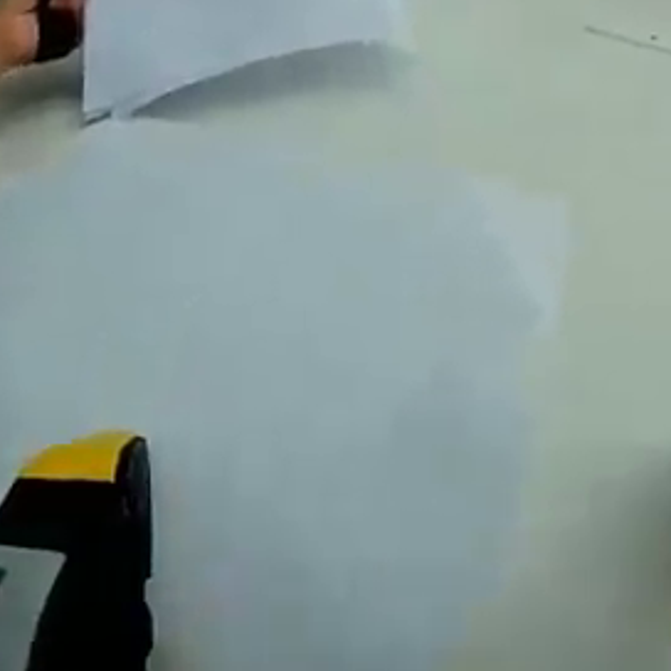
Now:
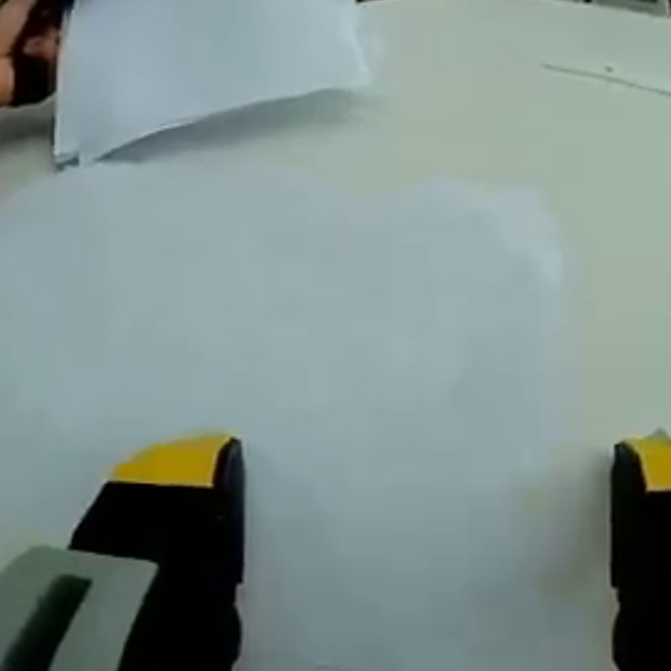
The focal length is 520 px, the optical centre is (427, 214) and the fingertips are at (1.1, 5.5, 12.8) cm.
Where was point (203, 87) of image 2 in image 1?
[234, 38]
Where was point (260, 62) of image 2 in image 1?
[291, 14]
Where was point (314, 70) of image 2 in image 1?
[350, 22]
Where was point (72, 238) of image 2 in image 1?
[97, 201]
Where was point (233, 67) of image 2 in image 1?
[263, 19]
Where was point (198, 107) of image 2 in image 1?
[229, 63]
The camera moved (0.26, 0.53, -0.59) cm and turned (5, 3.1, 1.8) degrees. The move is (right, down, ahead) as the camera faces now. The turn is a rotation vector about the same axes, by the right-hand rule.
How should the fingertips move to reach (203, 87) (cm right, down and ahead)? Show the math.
Match in image 1: (234, 38)
Lens distortion: too large to triangulate
Estimated depth ≈ 30.2 cm
Right of the camera ≈ -14.2 cm
Down from the camera ≈ -8.1 cm
From the fingertips = (right, down, depth) − fingertips = (-14.2, -8.1, 30.2) − (1.1, 5.5, 12.8) = (-15.3, -13.6, 17.4) cm
If I closed now, would that point be between the fingertips? no
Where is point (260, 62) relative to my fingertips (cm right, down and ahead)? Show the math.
Match in image 1: (291, 14)
Lens distortion: too large to triangulate
Estimated depth ≈ 31.0 cm
Right of the camera ≈ -10.7 cm
Down from the camera ≈ -9.7 cm
From the fingertips = (right, down, depth) − fingertips = (-10.7, -9.7, 31.0) − (1.1, 5.5, 12.8) = (-11.8, -15.2, 18.2) cm
If I closed now, would that point be between the fingertips? no
